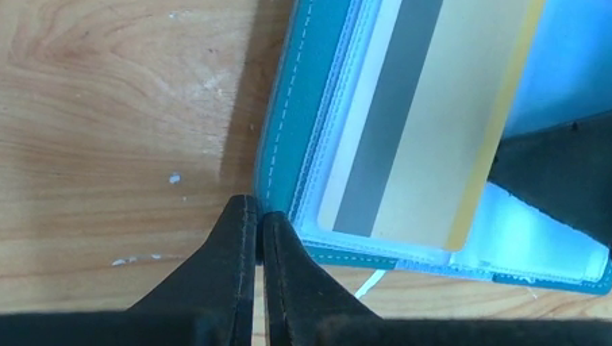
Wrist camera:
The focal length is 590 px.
Between point (23, 43) and point (454, 152), the more distant from the lens is point (454, 152).
In this image, the depth of point (327, 118) is roughly 15 cm.
The Euclidean distance from point (189, 138) to point (604, 104) measures 14 cm.
The camera's distance to point (341, 111) comes out to 15 cm.
Point (604, 104) lies at roughly 20 cm from the camera.
From the lens, point (283, 16) is about 15 cm away.
Point (189, 138) appears at a camera distance of 15 cm.
A string stretched from point (23, 43) to point (341, 111) would measure 8 cm.
